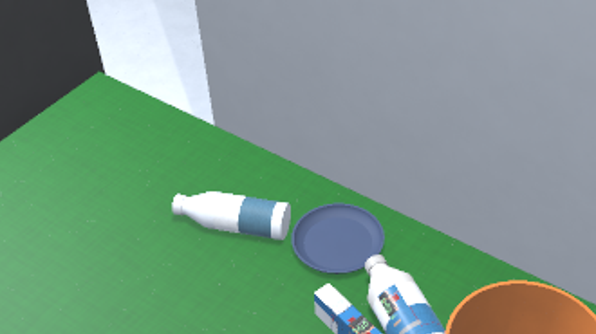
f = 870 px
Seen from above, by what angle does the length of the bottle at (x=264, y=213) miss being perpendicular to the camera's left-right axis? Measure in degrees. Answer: 72°.
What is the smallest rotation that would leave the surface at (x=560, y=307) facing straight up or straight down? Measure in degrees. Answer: 90°.
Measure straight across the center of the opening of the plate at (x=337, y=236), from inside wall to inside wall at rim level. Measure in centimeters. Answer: 13 cm.
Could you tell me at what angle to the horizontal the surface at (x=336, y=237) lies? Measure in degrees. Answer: 0°.
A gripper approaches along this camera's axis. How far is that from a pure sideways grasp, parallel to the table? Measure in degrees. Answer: 44°.
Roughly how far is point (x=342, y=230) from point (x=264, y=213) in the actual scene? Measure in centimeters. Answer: 12 cm.
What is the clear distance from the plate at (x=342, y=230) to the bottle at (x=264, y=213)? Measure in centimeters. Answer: 1 cm.
